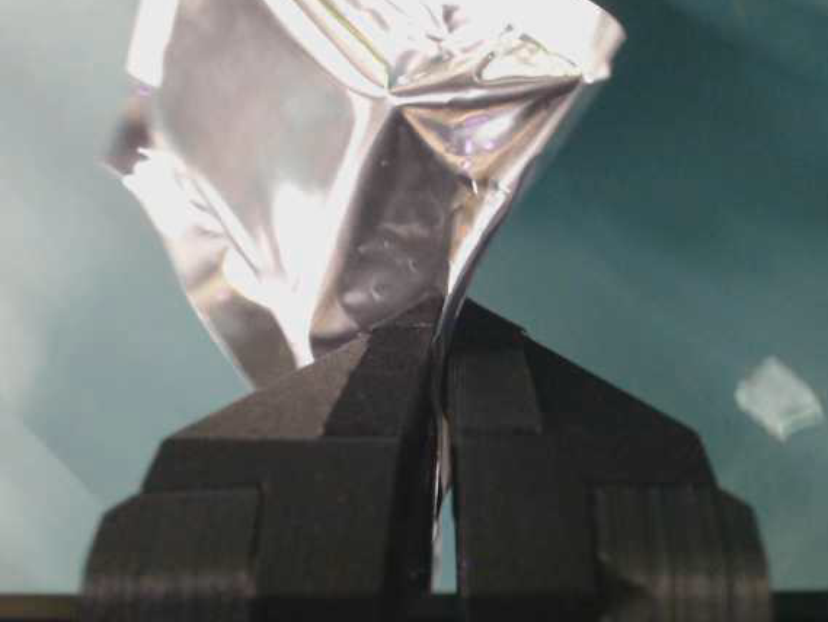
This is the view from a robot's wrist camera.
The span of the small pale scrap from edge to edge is 1.5 cm.
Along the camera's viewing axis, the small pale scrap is 18.4 cm out.
